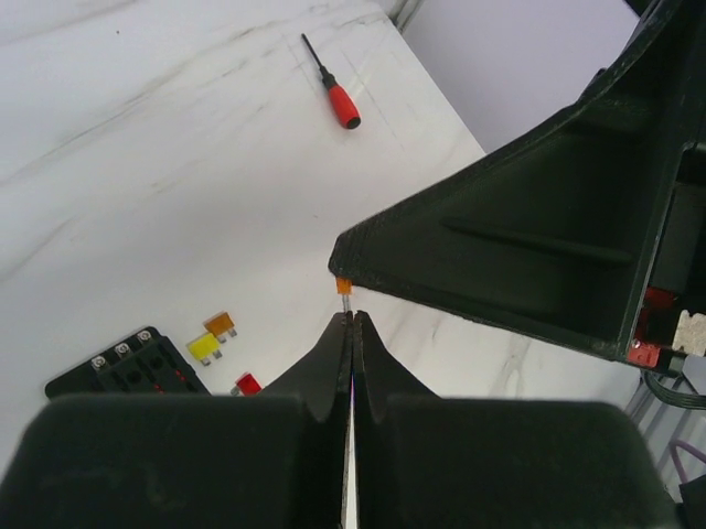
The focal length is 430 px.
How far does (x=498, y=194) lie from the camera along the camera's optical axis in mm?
122

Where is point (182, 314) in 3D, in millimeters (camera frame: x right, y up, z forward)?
(-122, -35, 309)

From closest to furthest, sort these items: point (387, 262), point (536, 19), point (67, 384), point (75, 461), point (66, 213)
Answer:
point (75, 461)
point (387, 262)
point (67, 384)
point (66, 213)
point (536, 19)

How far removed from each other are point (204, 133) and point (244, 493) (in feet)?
1.374

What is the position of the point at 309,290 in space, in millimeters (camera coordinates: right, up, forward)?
(-38, -21, 374)

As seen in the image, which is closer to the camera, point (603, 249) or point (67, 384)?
point (603, 249)

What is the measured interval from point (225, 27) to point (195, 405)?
55.8 cm

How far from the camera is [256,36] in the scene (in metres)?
0.512

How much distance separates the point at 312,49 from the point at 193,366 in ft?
1.448

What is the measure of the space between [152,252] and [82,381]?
0.340 ft

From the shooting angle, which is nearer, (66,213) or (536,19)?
(66,213)

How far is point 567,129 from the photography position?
0.385ft

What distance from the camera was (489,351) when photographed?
44.6 centimetres

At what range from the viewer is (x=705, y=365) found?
594 millimetres

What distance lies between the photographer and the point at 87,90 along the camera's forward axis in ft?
1.188

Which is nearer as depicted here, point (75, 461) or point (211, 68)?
point (75, 461)

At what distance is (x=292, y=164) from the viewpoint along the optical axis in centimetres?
43.9

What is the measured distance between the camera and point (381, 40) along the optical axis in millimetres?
666

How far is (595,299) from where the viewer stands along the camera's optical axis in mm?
113

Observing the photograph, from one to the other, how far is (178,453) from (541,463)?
0.086 feet

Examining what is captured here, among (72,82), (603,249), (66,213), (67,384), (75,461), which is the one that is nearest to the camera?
(75,461)

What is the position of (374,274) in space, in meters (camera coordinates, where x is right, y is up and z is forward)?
(0.006, -0.002, 0.126)

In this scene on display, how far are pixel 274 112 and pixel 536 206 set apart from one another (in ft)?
1.303
